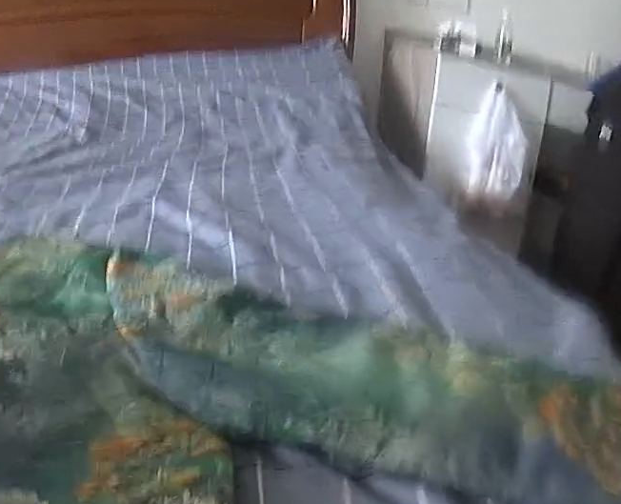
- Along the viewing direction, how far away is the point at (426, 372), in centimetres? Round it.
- 40 cm
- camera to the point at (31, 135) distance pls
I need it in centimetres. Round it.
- 137 cm
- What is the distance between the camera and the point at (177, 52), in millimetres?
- 1903 mm
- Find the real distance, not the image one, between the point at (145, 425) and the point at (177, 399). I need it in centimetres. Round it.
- 3 cm
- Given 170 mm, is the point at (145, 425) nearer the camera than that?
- no
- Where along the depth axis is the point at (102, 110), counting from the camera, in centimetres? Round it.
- 154 cm
